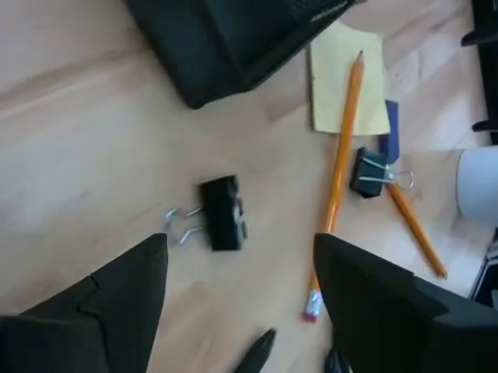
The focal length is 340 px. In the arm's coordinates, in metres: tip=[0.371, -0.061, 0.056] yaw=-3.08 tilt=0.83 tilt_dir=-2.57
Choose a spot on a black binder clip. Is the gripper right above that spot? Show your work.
Black binder clip: pixel (221, 208)
Going straight down, the gripper lands at: (161, 236)
Offset right in the image ≈ 0.027 m
Offset up in the image ≈ 0.011 m
Image right, in the arm's axes = (cos(yaw), sin(yaw)) = (cos(-3.08), sin(-3.08)) = (-0.998, -0.062)
Image up, in the arm's axes = (-sin(yaw), cos(yaw)) = (0.062, -0.998)
Move = offset right × image right + offset up × image up = 0.027 × (-0.998, -0.062) + 0.011 × (0.062, -0.998) = (-0.026, -0.013) m
Goal = tip + move = (0.371, -0.061) + (-0.026, -0.013) = (0.345, -0.074) m
Length of the move = √((-0.026)² + (-0.013)²) = 0.029 m
Lined up (within 0.02 m)? 0.029 ≥ 0.02, so no
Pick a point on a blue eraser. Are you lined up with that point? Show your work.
Blue eraser: pixel (389, 140)
Going straight down, the gripper lands at: (161, 236)
Offset right in the image ≈ 0.200 m
Offset up in the image ≈ 0.061 m
Image right, in the arm's axes = (cos(yaw), sin(yaw)) = (cos(-3.08), sin(-3.08)) = (-0.998, -0.062)
Image up, in the arm's axes = (-sin(yaw), cos(yaw)) = (0.062, -0.998)
Move = offset right × image right + offset up × image up = 0.200 × (-0.998, -0.062) + 0.061 × (0.062, -0.998) = (-0.196, -0.073) m
Goal = tip + move = (0.371, -0.061) + (-0.196, -0.073) = (0.175, -0.134) m
Length of the move = √((-0.196)² + (-0.073)²) = 0.209 m
Lined up (within 0.02 m)? 0.209 ≥ 0.02, so no
